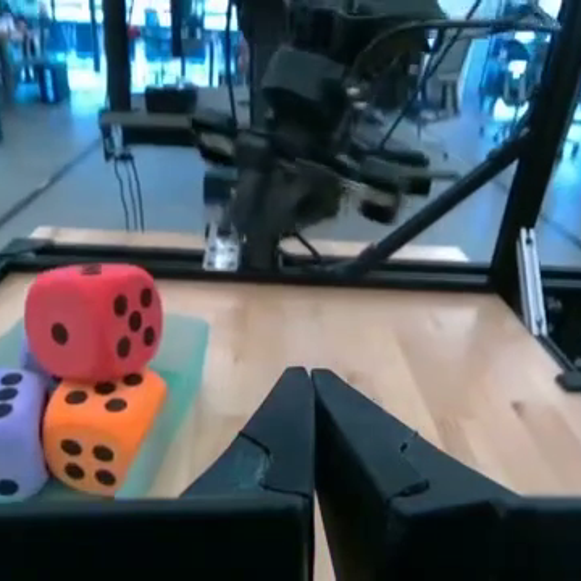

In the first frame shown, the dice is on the left.
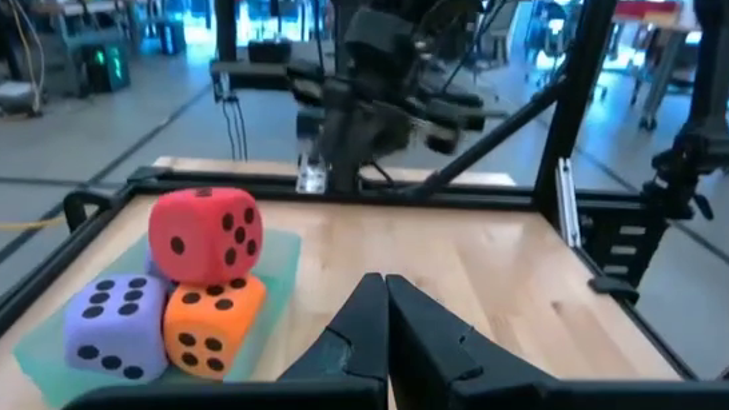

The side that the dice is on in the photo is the left.
